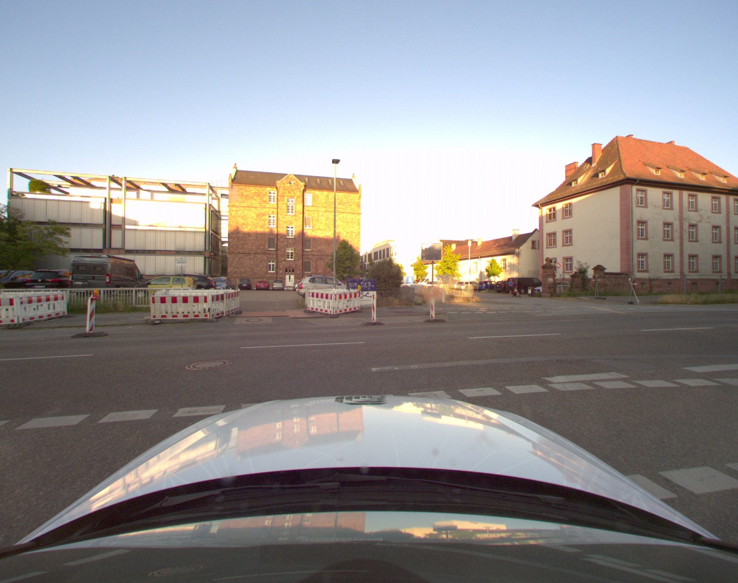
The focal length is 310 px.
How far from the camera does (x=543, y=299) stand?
81.0 feet

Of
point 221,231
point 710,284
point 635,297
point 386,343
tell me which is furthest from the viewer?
point 221,231

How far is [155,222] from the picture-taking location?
4620cm

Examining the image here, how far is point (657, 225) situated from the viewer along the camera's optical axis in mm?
33538

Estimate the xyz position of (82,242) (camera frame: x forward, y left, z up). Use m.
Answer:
(43.70, 42.21, 7.06)

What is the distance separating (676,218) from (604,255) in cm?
818

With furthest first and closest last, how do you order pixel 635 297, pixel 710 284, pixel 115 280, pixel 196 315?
pixel 710 284
pixel 635 297
pixel 115 280
pixel 196 315

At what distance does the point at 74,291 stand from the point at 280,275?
37147mm

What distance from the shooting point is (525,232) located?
4922cm

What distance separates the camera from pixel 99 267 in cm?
1757

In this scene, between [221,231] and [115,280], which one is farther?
[221,231]

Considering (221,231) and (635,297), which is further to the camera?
(221,231)

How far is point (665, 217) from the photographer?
33821 millimetres

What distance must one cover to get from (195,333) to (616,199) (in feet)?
133

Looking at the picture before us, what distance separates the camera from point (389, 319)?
515 inches

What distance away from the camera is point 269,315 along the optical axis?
13.2 metres

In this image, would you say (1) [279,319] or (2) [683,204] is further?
(2) [683,204]

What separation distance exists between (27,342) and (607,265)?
43611 mm

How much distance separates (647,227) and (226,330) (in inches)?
1627

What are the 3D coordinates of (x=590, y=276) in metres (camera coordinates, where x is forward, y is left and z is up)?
(31.05, -21.21, 1.48)

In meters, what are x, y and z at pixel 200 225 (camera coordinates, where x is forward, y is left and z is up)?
(47.98, 26.89, 10.37)

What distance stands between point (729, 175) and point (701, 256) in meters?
11.6

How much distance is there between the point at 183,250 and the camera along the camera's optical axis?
1867 inches
